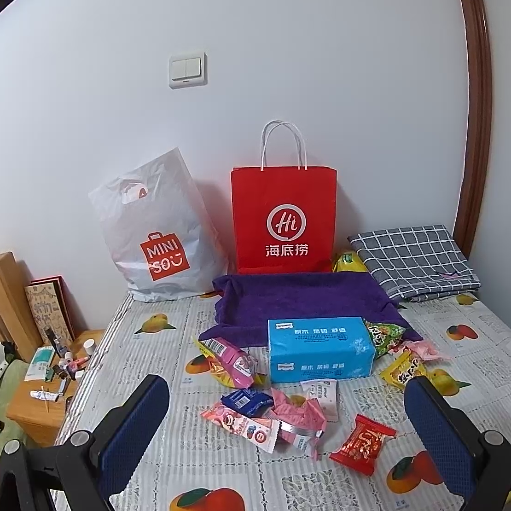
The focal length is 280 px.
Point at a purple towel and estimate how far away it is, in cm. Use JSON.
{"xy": [252, 299], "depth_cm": 60.6}
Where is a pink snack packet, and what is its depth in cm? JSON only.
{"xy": [262, 431], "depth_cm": 29.0}
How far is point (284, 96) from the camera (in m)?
0.532
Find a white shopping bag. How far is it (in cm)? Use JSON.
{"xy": [159, 235], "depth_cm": 52.2}
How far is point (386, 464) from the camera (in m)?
0.280
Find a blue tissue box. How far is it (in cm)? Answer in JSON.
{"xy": [305, 347], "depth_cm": 39.0}
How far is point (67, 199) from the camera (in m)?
0.558
